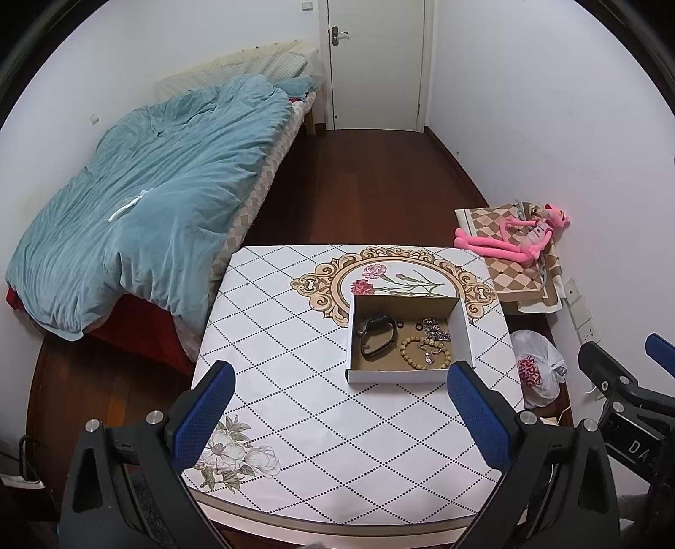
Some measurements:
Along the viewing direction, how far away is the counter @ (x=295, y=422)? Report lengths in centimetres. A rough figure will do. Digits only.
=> 34
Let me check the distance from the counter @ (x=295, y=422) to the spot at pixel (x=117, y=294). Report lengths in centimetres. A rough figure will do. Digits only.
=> 43
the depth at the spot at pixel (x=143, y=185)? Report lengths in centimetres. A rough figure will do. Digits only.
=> 62
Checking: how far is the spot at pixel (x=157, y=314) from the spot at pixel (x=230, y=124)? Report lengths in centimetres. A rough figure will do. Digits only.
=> 83
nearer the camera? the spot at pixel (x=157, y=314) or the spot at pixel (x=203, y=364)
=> spot at pixel (x=203, y=364)
